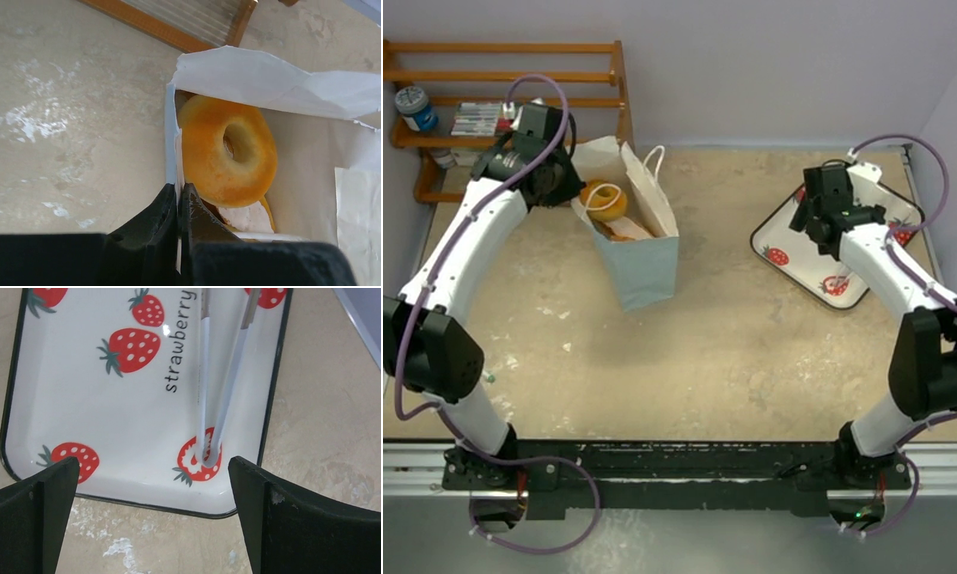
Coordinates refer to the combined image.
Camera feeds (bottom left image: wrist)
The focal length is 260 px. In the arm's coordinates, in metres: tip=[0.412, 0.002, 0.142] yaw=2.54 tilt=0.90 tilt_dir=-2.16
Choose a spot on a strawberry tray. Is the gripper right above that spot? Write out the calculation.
Strawberry tray: pixel (78, 395)
Spot straight below the gripper: (157, 450)
Error right in the picture ≈ -0.082 m
Error up in the picture ≈ 0.058 m
Picture right, in the arm's axes = (cos(yaw), sin(yaw)) = (cos(2.54), sin(2.54)) = (-0.824, 0.566)
Picture up, in the arm's axes = (-sin(yaw), cos(yaw)) = (-0.566, -0.824)
Move = error right × picture right + error up × picture up = -0.082 × (-0.824, 0.566) + 0.058 × (-0.566, -0.824) = (0.035, -0.094) m
New position = tip + move = (0.412, 0.002) + (0.035, -0.094) = (0.447, -0.092) m
Distance to move = √(0.035² + (-0.094)²) = 0.100 m
Lined up (within 0.02 m)? 0.100 ≥ 0.02, so no
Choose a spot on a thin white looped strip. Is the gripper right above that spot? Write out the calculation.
Thin white looped strip: pixel (232, 383)
Spot straight below the gripper: (157, 450)
Error right in the picture ≈ 0.081 m
Error up in the picture ≈ 0.070 m
Picture right, in the arm's axes = (cos(yaw), sin(yaw)) = (cos(2.54), sin(2.54)) = (-0.824, 0.566)
Picture up, in the arm's axes = (-sin(yaw), cos(yaw)) = (-0.566, -0.824)
Move = error right × picture right + error up × picture up = 0.081 × (-0.824, 0.566) + 0.070 × (-0.566, -0.824) = (-0.106, -0.012) m
New position = tip + move = (0.412, 0.002) + (-0.106, -0.012) = (0.306, -0.010) m
Distance to move = √((-0.106)² + (-0.012)²) = 0.107 m
Lined up (within 0.02 m)? 0.107 ≥ 0.02, so no
